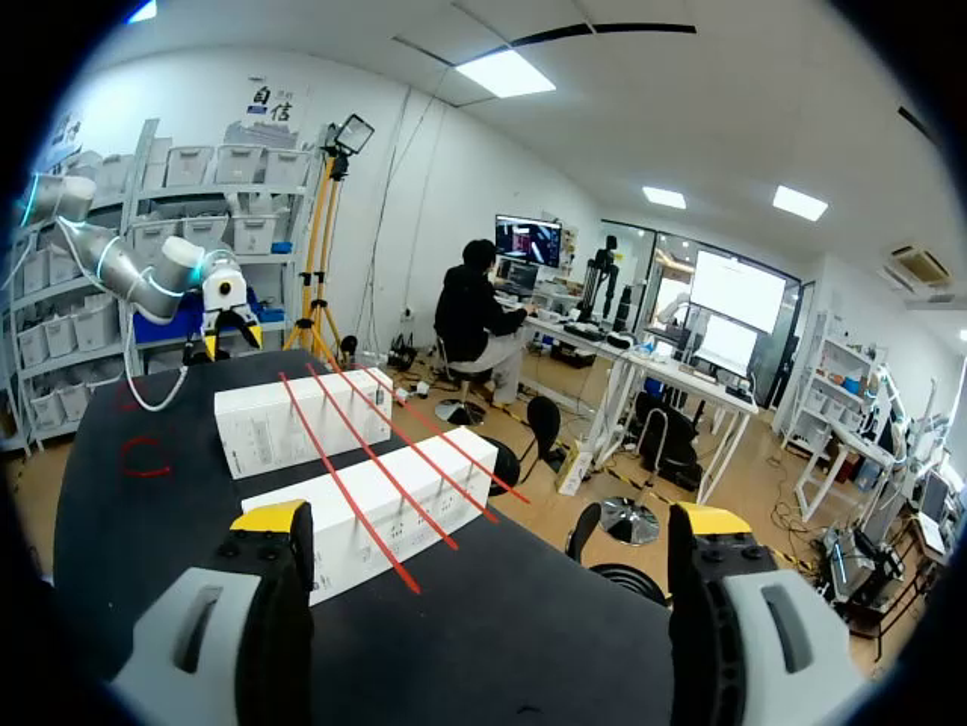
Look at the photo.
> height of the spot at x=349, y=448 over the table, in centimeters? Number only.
0.0
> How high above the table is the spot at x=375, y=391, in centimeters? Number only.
9.5
